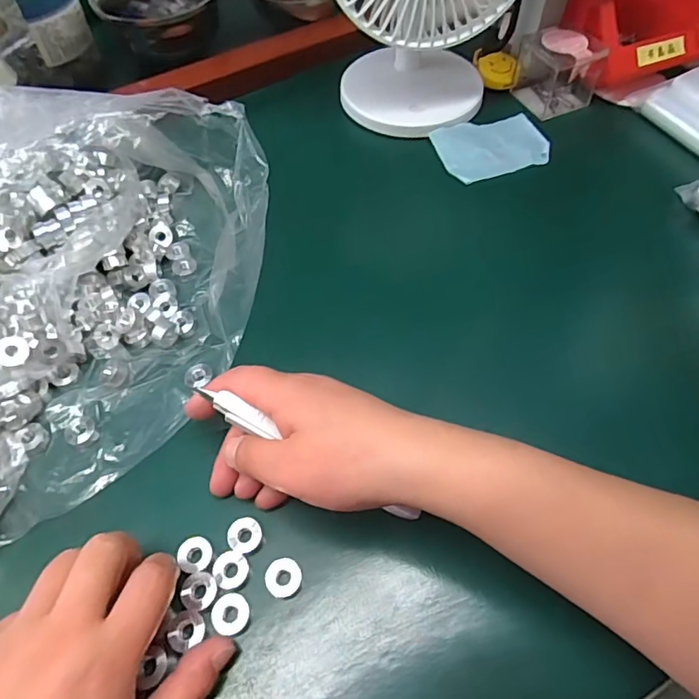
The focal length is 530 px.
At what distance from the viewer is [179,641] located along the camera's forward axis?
0.852 feet

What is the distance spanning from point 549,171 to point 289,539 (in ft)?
1.567

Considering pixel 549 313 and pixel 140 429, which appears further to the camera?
pixel 549 313

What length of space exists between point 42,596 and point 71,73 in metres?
0.504

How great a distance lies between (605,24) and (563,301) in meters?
0.274

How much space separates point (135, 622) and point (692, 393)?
46.8 centimetres

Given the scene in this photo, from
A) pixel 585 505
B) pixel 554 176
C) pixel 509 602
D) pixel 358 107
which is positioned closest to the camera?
pixel 585 505

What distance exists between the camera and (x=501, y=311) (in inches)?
26.81

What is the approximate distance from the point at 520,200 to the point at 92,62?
491mm

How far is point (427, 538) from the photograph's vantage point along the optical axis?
0.926 feet

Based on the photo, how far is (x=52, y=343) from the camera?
1.090 ft

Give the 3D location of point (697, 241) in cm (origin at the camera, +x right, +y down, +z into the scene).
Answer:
(27.6, -8.6, 41.2)

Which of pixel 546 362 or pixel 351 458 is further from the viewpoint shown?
pixel 546 362

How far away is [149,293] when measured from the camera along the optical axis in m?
0.374

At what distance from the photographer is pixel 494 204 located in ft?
2.121

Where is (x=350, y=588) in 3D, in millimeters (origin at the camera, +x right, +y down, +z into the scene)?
(0, 123, 276)

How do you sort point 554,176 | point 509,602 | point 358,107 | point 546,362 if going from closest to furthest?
1. point 509,602
2. point 358,107
3. point 554,176
4. point 546,362

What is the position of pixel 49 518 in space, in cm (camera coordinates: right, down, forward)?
(-16.8, 9.4, 29.9)

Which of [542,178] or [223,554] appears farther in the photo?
[542,178]

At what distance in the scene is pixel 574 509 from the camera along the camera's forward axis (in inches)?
8.62

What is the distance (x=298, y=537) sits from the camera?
0.287 m

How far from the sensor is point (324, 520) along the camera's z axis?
291 mm

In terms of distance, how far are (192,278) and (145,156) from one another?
11.1 cm
